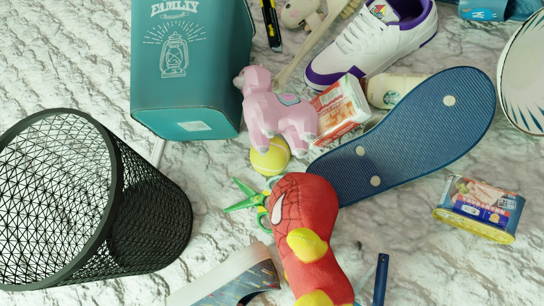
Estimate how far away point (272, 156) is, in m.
0.596
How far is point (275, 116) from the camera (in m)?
0.566
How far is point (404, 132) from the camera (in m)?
0.544
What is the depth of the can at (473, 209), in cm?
51.7
